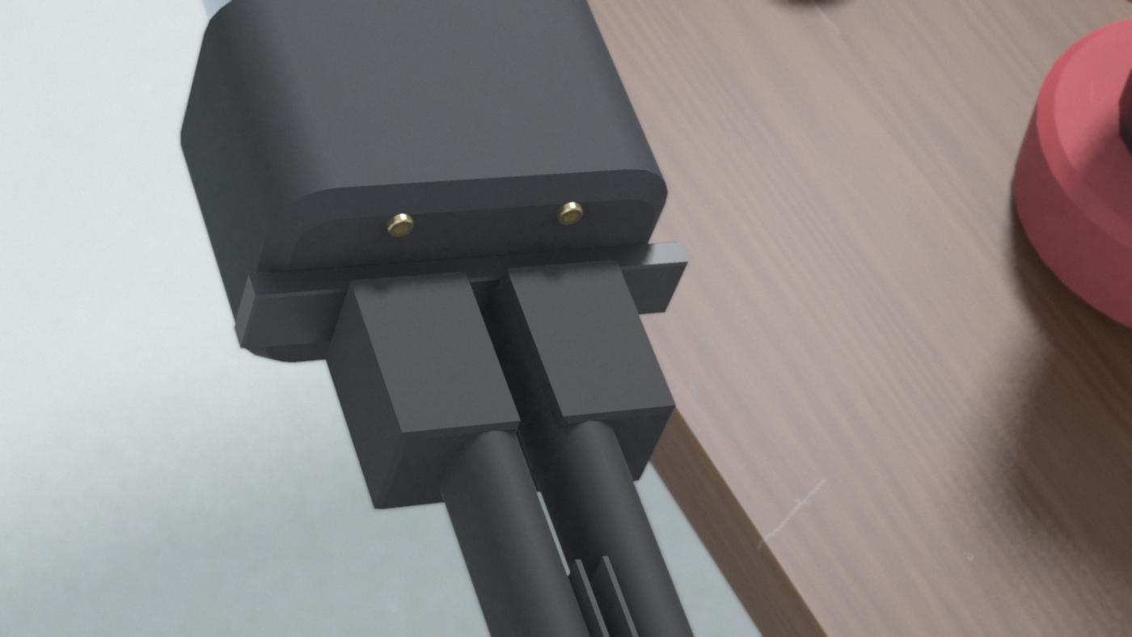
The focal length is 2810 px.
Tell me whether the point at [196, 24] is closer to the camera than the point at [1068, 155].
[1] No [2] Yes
[1] No
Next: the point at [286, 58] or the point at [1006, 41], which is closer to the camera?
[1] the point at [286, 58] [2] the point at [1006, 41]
[1] the point at [286, 58]
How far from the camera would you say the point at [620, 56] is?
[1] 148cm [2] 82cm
[2] 82cm
